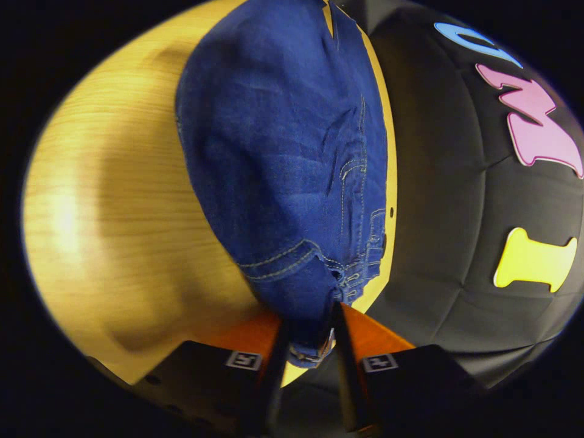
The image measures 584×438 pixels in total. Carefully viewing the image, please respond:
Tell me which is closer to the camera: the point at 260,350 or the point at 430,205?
the point at 260,350

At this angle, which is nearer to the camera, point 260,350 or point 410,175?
point 260,350

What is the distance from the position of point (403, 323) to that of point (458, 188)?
17.97 inches

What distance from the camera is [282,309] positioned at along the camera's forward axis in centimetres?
11.0

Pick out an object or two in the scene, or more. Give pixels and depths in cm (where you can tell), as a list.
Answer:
- black booth wall (454, 200): 34.1 cm
- jeans (284, 152)

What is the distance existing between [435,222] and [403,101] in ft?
1.282

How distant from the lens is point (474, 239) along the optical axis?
303 mm

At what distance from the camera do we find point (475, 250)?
0.989 feet

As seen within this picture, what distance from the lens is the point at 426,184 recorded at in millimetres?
394

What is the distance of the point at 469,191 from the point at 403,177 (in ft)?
0.605

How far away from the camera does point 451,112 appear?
0.291 metres

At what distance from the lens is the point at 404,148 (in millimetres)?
426

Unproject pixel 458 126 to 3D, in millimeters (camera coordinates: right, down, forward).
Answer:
(396, -266, 290)

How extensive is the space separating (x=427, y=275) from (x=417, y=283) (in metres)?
0.041

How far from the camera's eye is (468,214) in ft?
1.033

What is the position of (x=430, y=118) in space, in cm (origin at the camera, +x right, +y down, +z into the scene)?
(34.4, -29.8, 34.2)

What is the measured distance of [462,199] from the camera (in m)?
0.326
